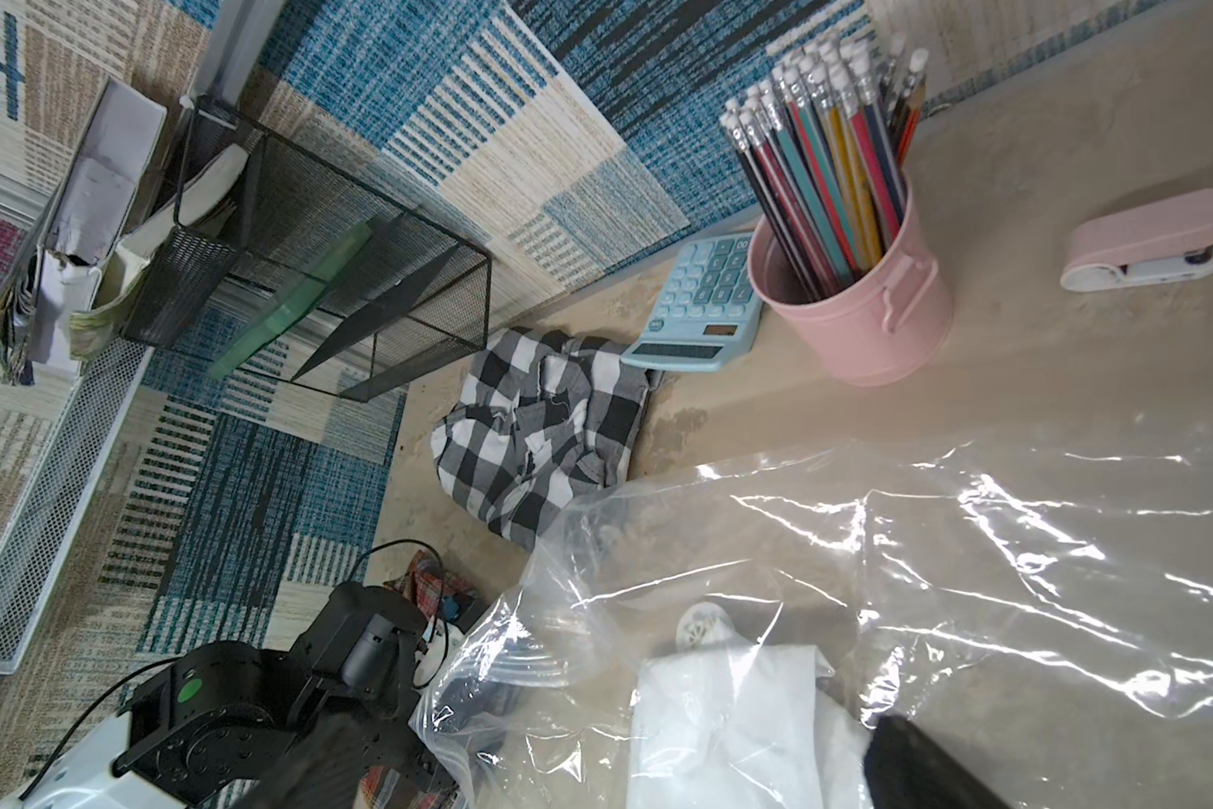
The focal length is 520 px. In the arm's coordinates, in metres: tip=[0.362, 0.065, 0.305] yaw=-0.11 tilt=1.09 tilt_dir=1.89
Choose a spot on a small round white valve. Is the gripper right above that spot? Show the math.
Small round white valve: pixel (703, 623)
Spot straight below the gripper: (934, 756)
Offset right in the picture: about -0.141 m
Offset up in the picture: about 0.086 m
Picture right, in the arm's axes = (cos(yaw), sin(yaw)) = (cos(-0.11), sin(-0.11)) = (0.994, -0.110)
Picture up, in the arm's axes = (-sin(yaw), cos(yaw)) = (0.110, 0.994)
Move = offset right * picture right + offset up * picture up = -0.141 * (0.994, -0.110) + 0.086 * (0.110, 0.994) = (-0.131, 0.101) m
Target = tip + move = (0.362, 0.065) + (-0.131, 0.101) = (0.231, 0.166) m
Distance to move = sqrt((-0.131)^2 + 0.101^2) = 0.165 m
Lined up (within 0.02 m)? 0.165 >= 0.02, so no
